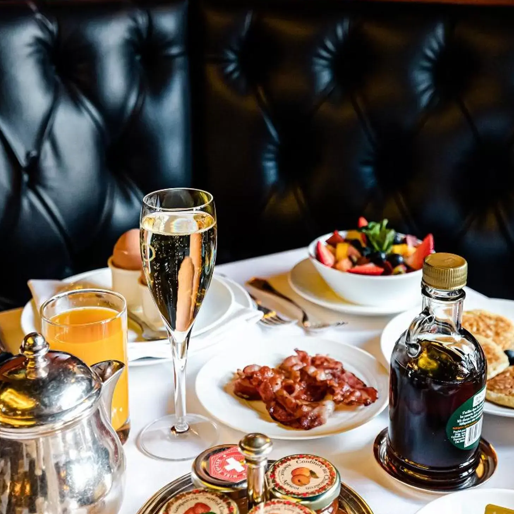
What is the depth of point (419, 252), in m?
1.115
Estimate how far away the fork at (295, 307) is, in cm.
106.6
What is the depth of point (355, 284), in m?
1.033
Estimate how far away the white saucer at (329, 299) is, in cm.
107.9
